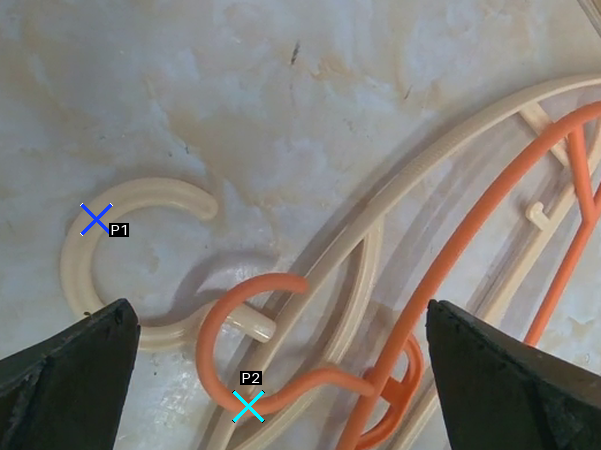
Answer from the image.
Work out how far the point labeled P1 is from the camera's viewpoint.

6.9 inches

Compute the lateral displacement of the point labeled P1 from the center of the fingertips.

left 2.6 inches

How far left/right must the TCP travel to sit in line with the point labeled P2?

left 0.5 inches

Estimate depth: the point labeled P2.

7.9 inches

